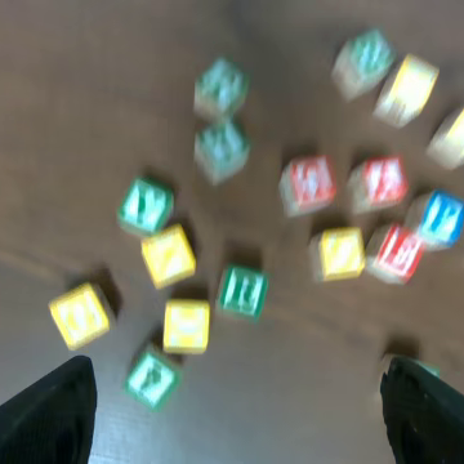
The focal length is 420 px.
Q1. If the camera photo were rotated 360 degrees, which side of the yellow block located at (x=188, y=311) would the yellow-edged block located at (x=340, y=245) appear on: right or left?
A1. right

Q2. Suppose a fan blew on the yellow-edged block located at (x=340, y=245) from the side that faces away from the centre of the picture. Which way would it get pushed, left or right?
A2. left

